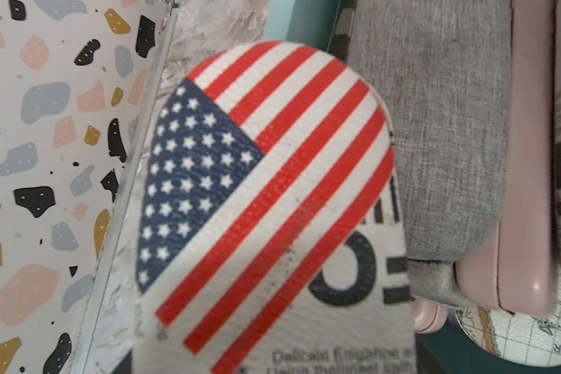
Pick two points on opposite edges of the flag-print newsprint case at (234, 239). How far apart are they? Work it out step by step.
True size ≈ 5.4 cm
Endpoints: (139, 239), (403, 241)
Size in the image = sqrt((403 - 139)^2 + (241 - 239)^2) = 264 px
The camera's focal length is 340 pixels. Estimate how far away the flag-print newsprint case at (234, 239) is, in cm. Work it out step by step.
Depth = focal length * true size / size in the image = 340 * 5.4 / 264 = 7.0 cm
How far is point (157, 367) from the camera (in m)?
0.062
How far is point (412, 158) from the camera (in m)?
0.116
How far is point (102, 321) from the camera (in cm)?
34.3
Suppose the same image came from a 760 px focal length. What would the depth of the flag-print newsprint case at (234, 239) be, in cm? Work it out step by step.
Depth = focal length * true size / size in the image = 760 * 5.4 / 264 = 15.5 cm
